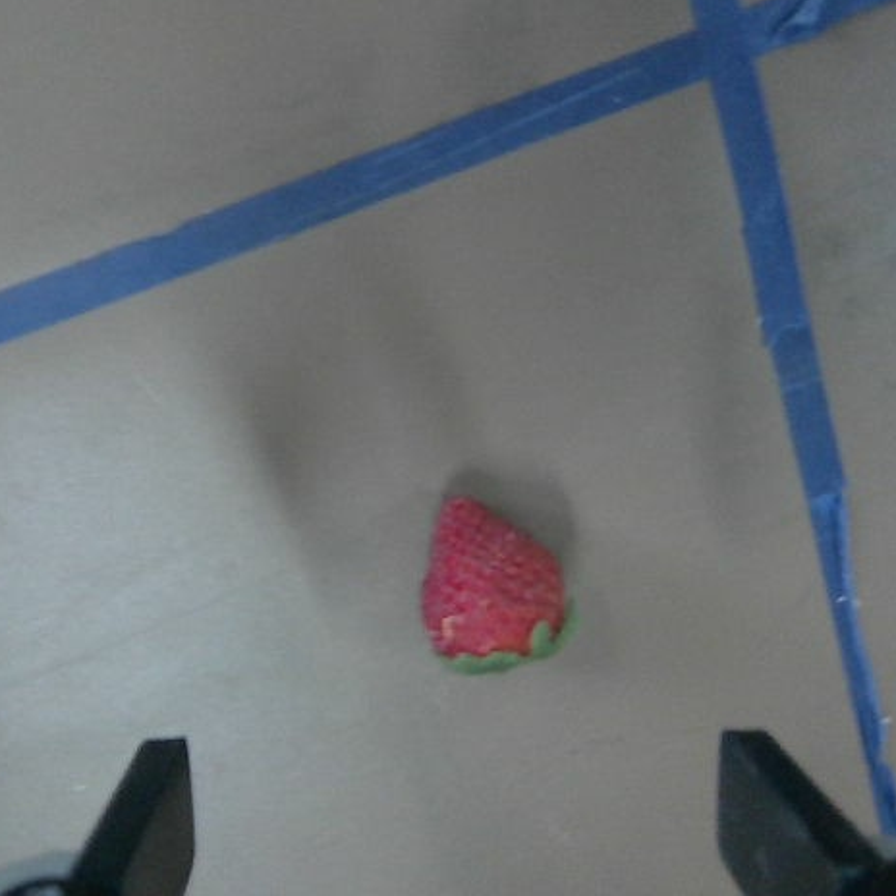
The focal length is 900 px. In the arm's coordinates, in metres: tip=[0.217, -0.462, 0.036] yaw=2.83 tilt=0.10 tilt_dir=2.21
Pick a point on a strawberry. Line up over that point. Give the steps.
Strawberry: at (497, 615)
Where the gripper would land: (420, 656)
Offset right in the picture ≈ 0.011 m
Offset up in the picture ≈ 0.020 m
Picture right, in the arm's axes = (cos(yaw), sin(yaw)) = (cos(2.83), sin(2.83)) = (-0.952, 0.307)
Picture up, in the arm's axes = (-sin(yaw), cos(yaw)) = (-0.307, -0.952)
Move = offset right × picture right + offset up × picture up = 0.011 × (-0.952, 0.307) + 0.020 × (-0.307, -0.952) = (-0.017, -0.016) m
Target = tip + move = (0.217, -0.462) + (-0.017, -0.016) = (0.200, -0.478) m
Length of the move = √((-0.017)² + (-0.016)²) = 0.023 m
Lined up before the move (within 0.02 m)? 0.023 ≥ 0.02, so no
